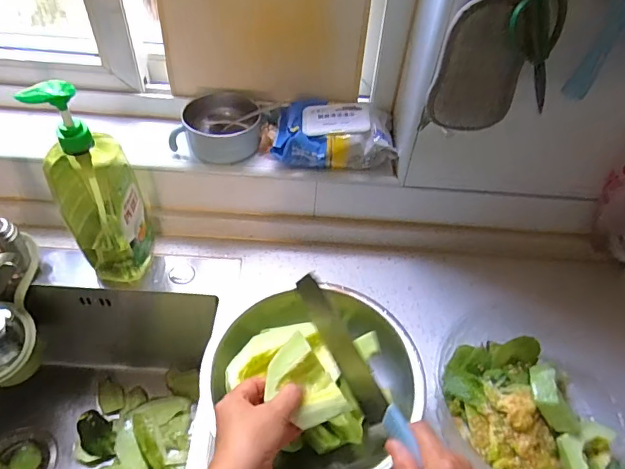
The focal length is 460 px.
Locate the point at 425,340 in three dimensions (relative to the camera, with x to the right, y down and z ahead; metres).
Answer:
(0.154, 0.145, 0.631)

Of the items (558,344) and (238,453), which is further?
(558,344)

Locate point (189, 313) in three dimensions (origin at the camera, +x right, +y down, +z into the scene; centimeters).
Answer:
(-23.6, 15.2, 88.0)

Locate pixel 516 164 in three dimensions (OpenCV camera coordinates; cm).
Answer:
(31.4, -10.8, 71.0)

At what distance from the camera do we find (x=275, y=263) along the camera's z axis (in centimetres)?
70.4

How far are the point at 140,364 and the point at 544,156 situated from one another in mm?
763

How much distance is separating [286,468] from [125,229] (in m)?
0.356

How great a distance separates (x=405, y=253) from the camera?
2.458ft

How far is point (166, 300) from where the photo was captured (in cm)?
86.7

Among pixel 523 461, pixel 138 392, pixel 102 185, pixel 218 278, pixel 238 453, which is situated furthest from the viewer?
pixel 138 392

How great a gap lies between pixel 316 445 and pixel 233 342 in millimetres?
193

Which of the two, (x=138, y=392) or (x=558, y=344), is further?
(x=138, y=392)

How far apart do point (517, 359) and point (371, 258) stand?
0.832 ft

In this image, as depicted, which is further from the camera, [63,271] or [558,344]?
[63,271]

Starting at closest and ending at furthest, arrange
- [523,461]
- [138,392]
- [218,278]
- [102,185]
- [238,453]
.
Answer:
1. [238,453]
2. [523,461]
3. [102,185]
4. [218,278]
5. [138,392]

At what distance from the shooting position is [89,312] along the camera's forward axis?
80.0 cm

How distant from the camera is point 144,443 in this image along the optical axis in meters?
0.699

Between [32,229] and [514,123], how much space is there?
0.761 meters

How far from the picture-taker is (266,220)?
0.724 meters

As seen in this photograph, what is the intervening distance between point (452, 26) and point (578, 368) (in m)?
0.453

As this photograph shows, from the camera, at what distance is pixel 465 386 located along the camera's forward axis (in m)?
0.567

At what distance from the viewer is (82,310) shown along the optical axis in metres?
0.794

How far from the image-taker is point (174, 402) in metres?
0.752
